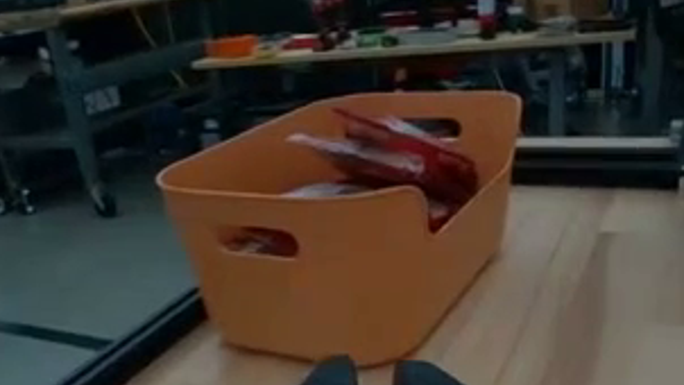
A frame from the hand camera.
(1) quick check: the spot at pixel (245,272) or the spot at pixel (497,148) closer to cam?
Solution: spot at pixel (245,272)
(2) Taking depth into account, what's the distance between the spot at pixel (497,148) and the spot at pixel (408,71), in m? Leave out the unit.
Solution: 2.95
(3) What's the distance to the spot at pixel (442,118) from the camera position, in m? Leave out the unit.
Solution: 0.66
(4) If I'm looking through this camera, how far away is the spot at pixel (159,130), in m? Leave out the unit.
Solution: 4.77
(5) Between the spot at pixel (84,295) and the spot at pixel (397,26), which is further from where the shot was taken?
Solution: spot at pixel (397,26)
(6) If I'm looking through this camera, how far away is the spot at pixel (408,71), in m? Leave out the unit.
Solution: 3.52
